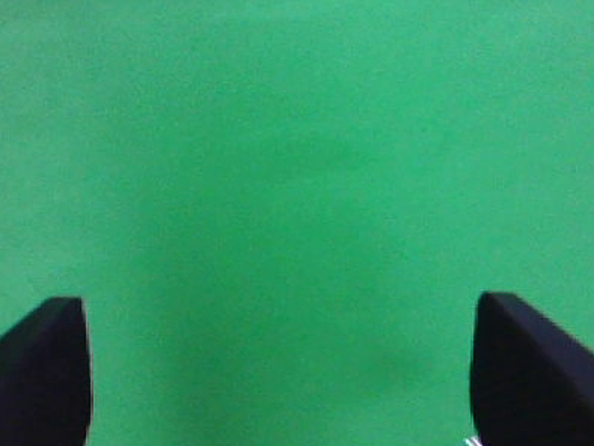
- Range to the surface at (507,369) (cm)? Return JSON.
- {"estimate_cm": 10.9}
- In this picture, how far from the camera is the surface at (159,192) (cm)? Return JSON.
- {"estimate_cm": 35.3}
- What's the 3D distance the surface at (412,311) to the surface at (578,168) (cm)? Return JSON.
- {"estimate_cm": 11.3}
- From the camera, how far is the surface at (127,54) (cm)? Return JSON.
- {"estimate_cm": 36.2}
- Calculate the distance from the surface at (507,369) to the surface at (112,229). In cm, please. Return JSON.
- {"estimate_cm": 26.6}
- Quick check: how far is the surface at (127,213) from the surface at (159,192) (cm)? Return JSON.
- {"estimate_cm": 1.8}
- How much distance separates the camera from the surface at (578,168) (cm)? Return JSON.
- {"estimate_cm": 37.6}
- Range to the surface at (127,213) (cm)? Return JSON.
- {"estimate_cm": 34.9}
